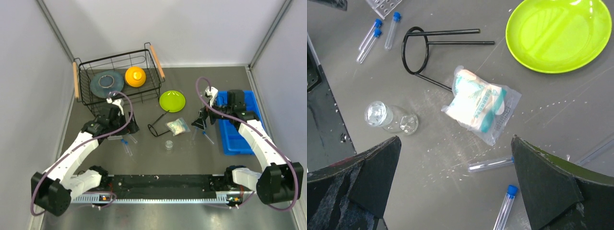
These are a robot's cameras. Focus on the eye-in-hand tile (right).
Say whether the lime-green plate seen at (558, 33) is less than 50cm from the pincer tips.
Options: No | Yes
Yes
